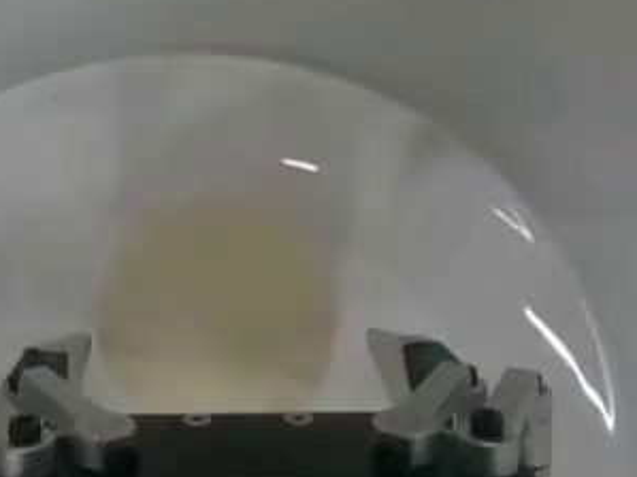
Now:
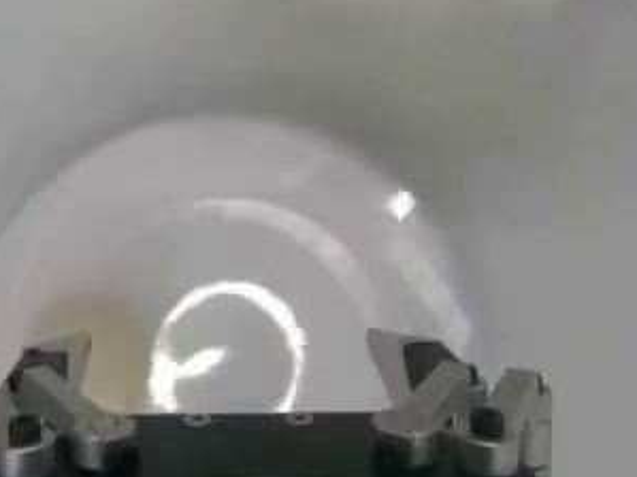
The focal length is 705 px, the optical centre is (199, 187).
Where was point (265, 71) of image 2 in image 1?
out of view
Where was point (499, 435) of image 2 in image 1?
on the gripper
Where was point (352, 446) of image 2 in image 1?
on the gripper
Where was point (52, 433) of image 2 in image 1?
on the gripper
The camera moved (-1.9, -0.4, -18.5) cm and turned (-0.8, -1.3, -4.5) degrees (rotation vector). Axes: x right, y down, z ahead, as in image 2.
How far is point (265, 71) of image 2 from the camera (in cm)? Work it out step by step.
Same point in image 1: out of view, so can't triangulate
Estimated depth ≈ 42.9 cm
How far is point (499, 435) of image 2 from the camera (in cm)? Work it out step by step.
Same point in image 1: it moves with the camera, so can't triangulate
Estimated depth ≈ 15.1 cm
